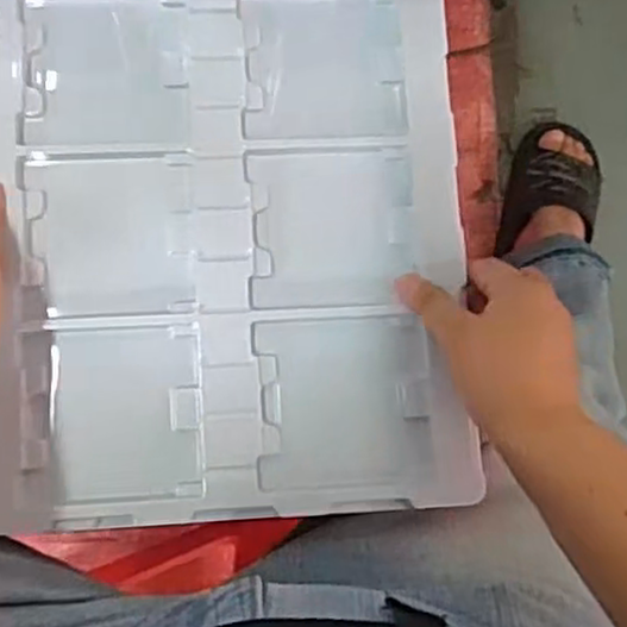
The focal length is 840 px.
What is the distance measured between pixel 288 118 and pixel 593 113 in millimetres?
666

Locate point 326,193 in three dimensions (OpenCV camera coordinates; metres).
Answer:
(0.008, -0.071, 0.495)

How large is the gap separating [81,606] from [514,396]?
236mm

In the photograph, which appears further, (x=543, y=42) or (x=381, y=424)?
(x=543, y=42)

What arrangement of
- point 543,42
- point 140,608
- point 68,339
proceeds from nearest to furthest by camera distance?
point 140,608 → point 68,339 → point 543,42

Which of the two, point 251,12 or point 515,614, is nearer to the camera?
point 515,614

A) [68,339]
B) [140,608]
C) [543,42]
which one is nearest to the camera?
[140,608]

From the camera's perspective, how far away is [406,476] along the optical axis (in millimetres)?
488

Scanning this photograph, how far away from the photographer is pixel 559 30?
41.07 inches

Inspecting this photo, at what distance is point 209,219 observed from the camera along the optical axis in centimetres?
47.9

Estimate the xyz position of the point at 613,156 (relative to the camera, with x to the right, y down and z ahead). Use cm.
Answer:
(36.8, -19.4, 104.3)

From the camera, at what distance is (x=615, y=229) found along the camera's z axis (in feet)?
3.45

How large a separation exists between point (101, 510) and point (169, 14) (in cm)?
28.6

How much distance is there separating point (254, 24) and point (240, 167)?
90 mm

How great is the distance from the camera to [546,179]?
943 mm

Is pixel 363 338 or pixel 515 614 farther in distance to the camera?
pixel 363 338

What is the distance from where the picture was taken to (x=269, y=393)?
48.4cm

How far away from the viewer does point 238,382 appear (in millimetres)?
476

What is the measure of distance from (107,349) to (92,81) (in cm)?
15.7

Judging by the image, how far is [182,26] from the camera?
48.1 cm

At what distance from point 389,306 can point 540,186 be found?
509 mm

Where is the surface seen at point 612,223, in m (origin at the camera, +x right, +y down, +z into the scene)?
(0.365, -0.112, 1.049)

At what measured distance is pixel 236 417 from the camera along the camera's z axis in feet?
1.56
